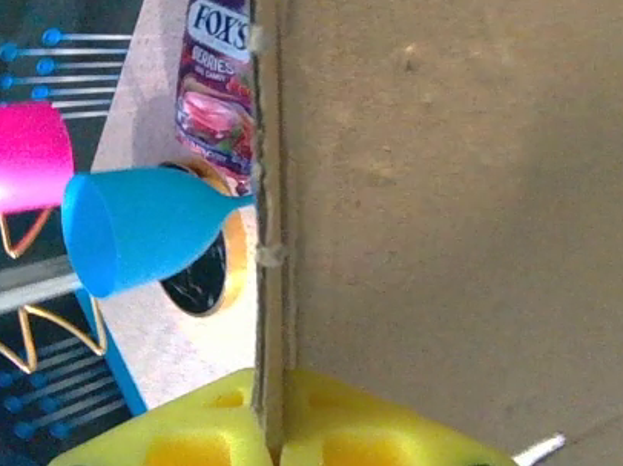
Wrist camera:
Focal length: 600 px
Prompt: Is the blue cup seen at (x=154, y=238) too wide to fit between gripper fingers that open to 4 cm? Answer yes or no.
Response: Yes.

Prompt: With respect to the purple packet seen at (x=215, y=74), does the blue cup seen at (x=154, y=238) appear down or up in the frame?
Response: down

